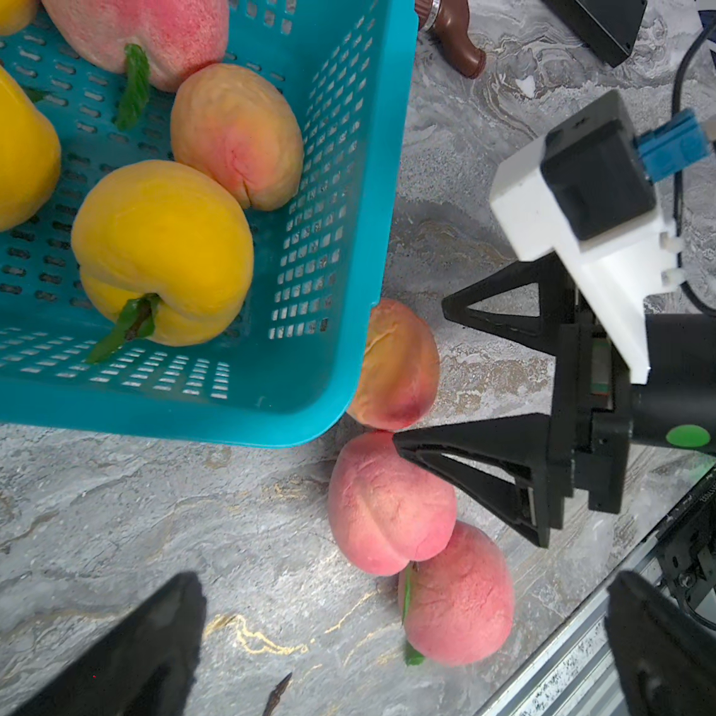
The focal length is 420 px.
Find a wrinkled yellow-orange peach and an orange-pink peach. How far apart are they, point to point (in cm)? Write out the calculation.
Wrinkled yellow-orange peach: at (400, 374), depth ≈ 23.1 cm
Orange-pink peach: at (391, 508), depth ≈ 22.1 cm
Difference across the image ≈ 6.6 cm
Depth difference = 23.1 - 22.1 = 1.0 cm
Distance = √(difference across the image² + depth difference²) = √(6.6² + 1.0²) = 6.7 cm
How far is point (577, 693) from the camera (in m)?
0.352
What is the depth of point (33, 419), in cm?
13.9
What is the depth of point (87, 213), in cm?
17.3
